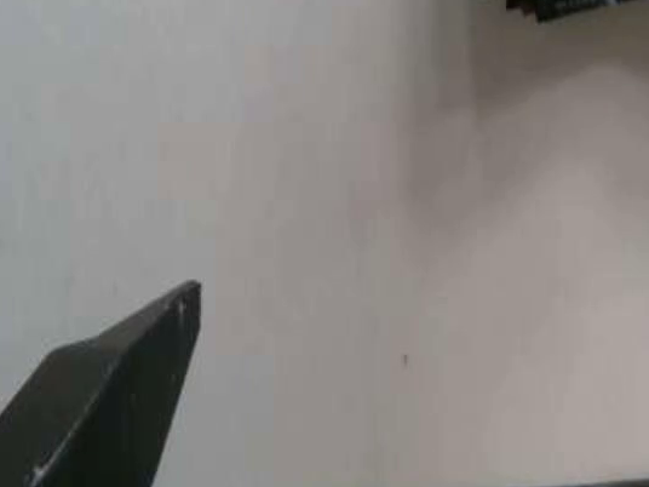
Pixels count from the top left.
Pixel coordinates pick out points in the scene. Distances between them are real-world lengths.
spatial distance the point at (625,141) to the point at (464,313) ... 0.153 m
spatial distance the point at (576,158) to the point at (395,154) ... 0.132 m
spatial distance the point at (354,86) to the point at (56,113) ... 0.213 m
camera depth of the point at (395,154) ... 0.431 m
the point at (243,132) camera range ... 0.437 m
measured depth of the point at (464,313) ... 0.464 m
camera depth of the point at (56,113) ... 0.447 m
